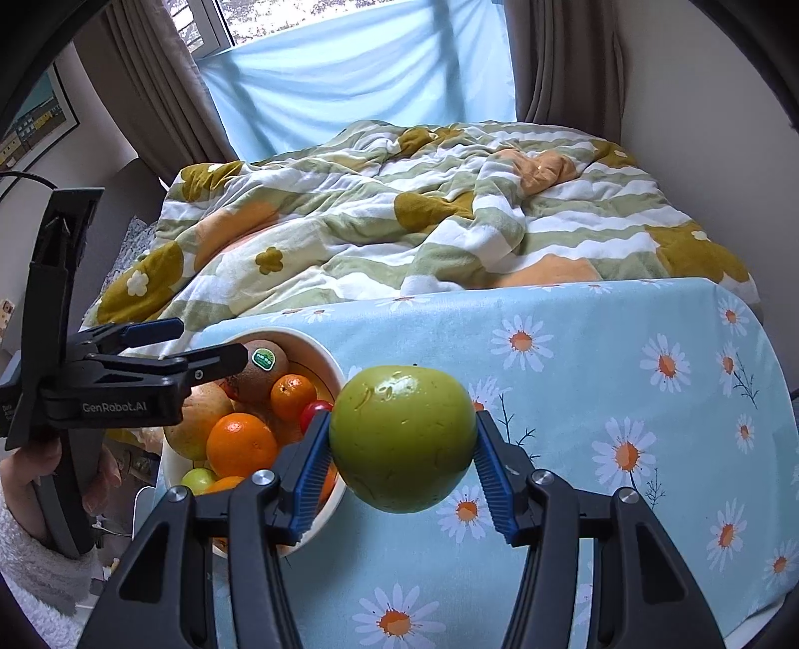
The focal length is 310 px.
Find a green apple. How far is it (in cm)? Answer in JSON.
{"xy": [403, 427], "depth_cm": 9.0}
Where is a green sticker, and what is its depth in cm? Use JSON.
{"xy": [262, 357], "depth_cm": 22.6}
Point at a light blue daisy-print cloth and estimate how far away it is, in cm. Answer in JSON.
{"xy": [655, 388], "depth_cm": 19.2}
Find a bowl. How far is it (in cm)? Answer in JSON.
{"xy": [309, 359], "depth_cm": 25.1}
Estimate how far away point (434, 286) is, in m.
0.438
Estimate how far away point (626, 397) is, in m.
0.196
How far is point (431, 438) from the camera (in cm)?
8.9
